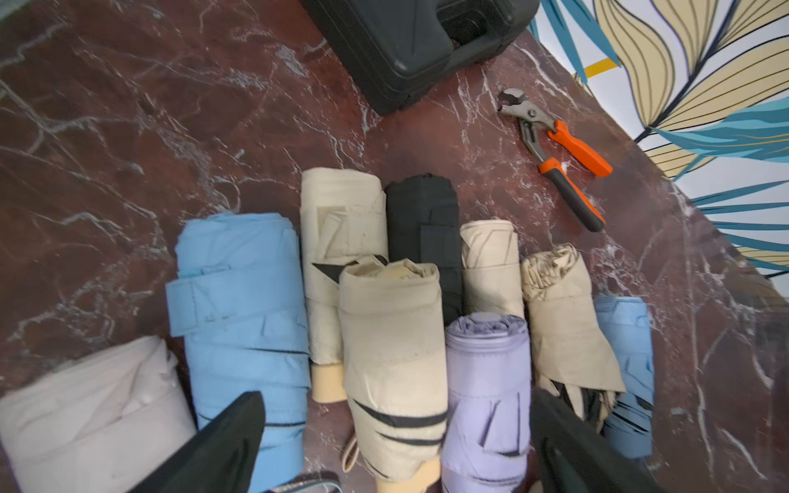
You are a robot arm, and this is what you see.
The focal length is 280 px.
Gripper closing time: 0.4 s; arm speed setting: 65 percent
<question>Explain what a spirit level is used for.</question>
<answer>A spirit level is used to check whether a surface is perfectly horizontal or vertical.</answer>
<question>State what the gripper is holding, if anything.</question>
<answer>The gripper's jaws are open and do not appear to be holding anything.</answer>
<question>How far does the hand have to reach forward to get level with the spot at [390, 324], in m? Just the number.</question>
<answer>0.055</answer>
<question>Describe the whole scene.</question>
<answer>Several rolled fabric bundles that look like folded umbrellas, in beige, blue, black and lilac, lie on a reddish-brown marbled surface. A black hard case and a pair of pliers with orange and black handles lie beyond them. A white fabric with a teal and tan leaf pattern is visible in the upper right corner.</answer>
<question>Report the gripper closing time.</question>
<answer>0.4 s</answer>
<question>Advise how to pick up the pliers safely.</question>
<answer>Grasp the pliers by their orange and black handles, keeping clear of the metal jaws.</answer>
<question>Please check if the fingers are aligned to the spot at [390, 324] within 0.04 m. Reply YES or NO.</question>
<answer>YES</answer>
